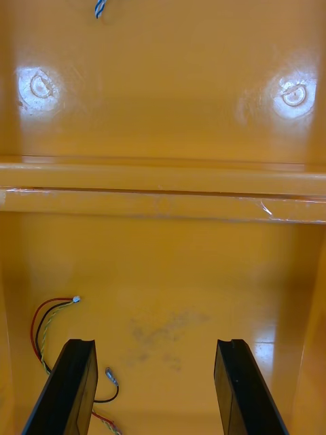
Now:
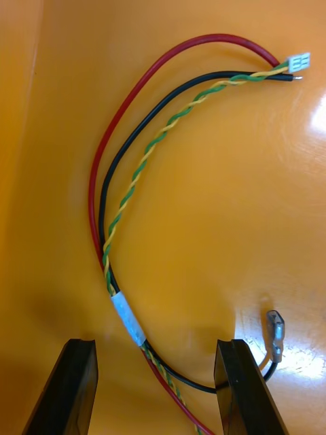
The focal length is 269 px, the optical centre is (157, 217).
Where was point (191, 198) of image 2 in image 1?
[64, 338]
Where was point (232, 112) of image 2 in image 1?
[66, 312]
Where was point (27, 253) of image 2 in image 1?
[19, 367]
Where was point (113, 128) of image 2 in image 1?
[33, 325]
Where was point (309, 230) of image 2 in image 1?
[107, 338]
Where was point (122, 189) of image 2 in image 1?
[42, 340]
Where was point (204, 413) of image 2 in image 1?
[103, 412]
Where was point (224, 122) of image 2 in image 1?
[65, 315]
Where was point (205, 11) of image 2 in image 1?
[47, 290]
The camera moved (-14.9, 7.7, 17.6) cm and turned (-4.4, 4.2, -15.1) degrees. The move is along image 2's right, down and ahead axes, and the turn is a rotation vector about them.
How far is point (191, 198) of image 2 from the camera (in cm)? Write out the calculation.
Same point in image 1: (64, 338)
Lens distortion: small
With the camera's turn undone = (64, 338) rotated by (4.4, -4.2, 15.1) degrees = (18, 287)
Parallax in x = 18 - 191 = -173 px
Pixels from centre = 18 - 157 = -139 px
Depth = (focal length * move right - pixels from centre * move ahead) / parallax = (269 * (-14.9) - (-139) * 17.6) / (-173) = (-4008.1 - (-2446.4)) / (-173) = -1561.7 / (-173) = 9.0 cm
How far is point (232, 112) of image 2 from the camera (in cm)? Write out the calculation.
Same point in image 1: (66, 312)
Lens distortion: small
With the camera's turn undone = (66, 312) rotated by (4.4, -4.2, 15.1) degrees = (26, 263)
Parallax in x = 26 - 232 = -206 px
Pixels from centre = 26 - 157 = -131 px
Depth = (focal length * move right - pixels from centre * move ahead) / parallax = (269 * (-14.9) - (-131) * 17.6) / (-206) = (-4008.1 - (-2305.6)) / (-206) = -1702.5 / (-206) = 8.3 cm
